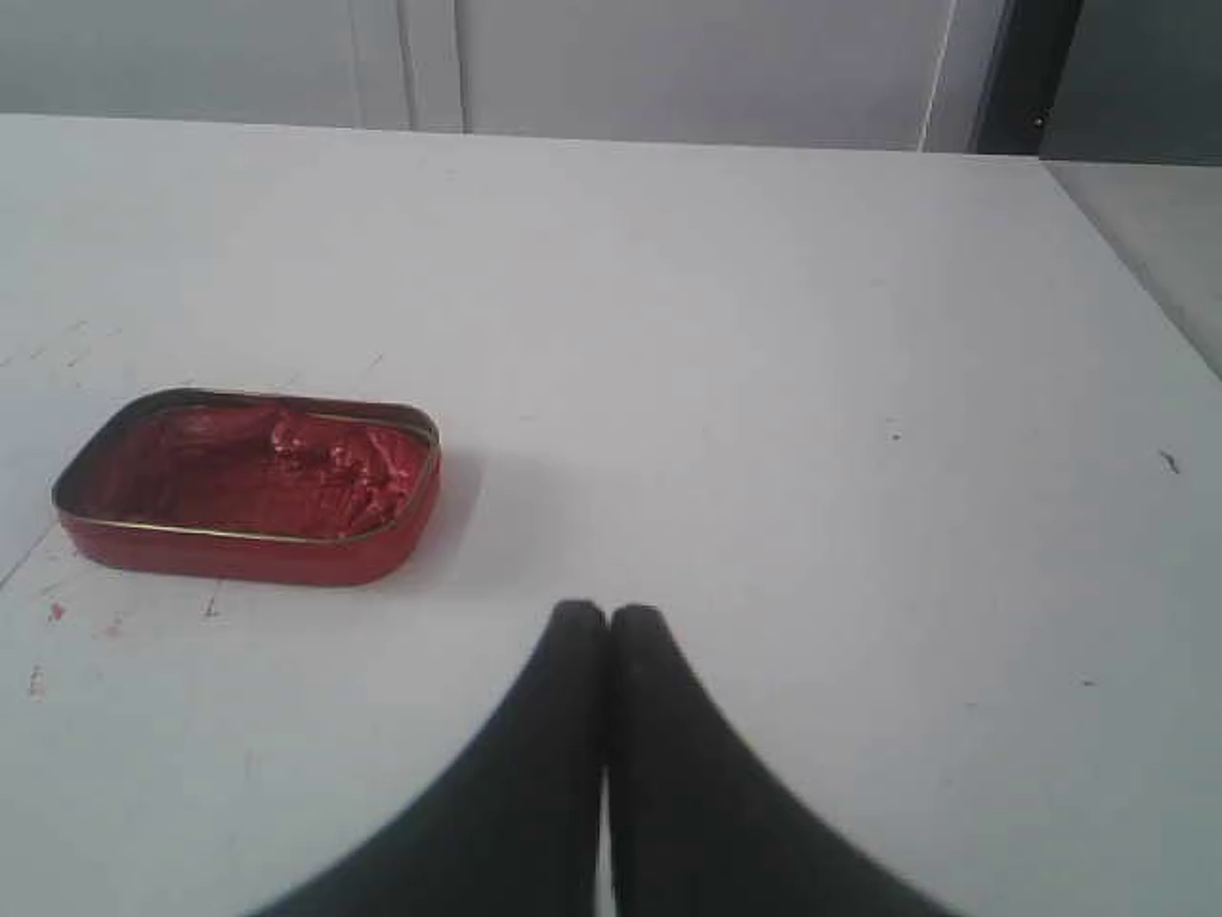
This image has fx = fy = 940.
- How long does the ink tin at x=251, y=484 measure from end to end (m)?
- 0.134m.
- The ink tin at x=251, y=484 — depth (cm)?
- 35.9cm.
